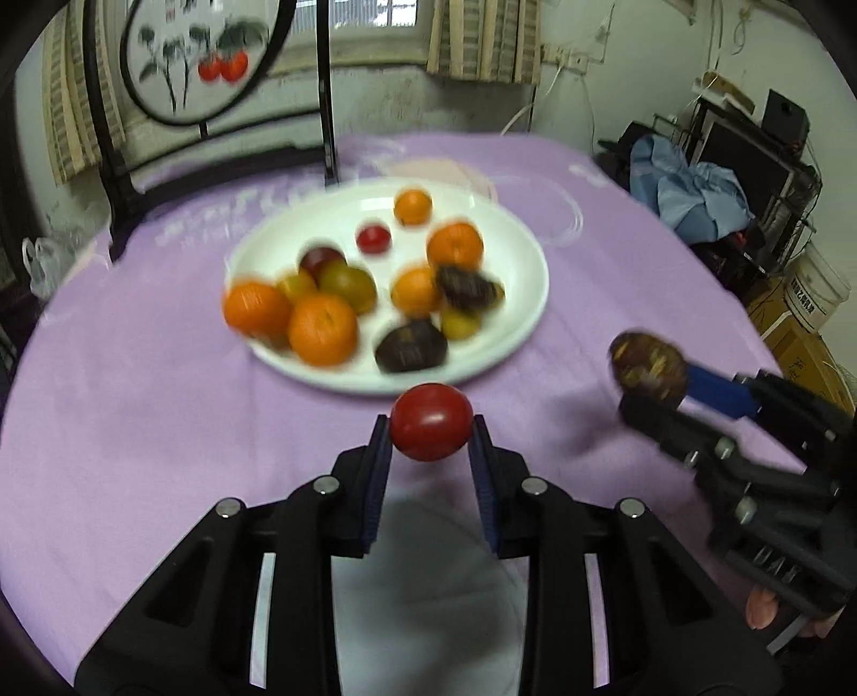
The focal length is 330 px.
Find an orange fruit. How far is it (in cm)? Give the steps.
Location: (322, 327)
Edge pixels: (288, 329), (358, 329)
Size in the image = 358 - 288 = 70 px
Real size ≈ 4.1 cm
Depth = focal length · real size / size in the image = 330 · 4.1 / 70 = 19.3 cm
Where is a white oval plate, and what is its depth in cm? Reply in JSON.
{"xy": [331, 218], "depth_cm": 30.5}
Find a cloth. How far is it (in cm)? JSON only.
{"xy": [683, 201], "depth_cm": 68.5}
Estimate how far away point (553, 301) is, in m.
0.26
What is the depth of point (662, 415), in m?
0.10
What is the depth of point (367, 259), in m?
0.28
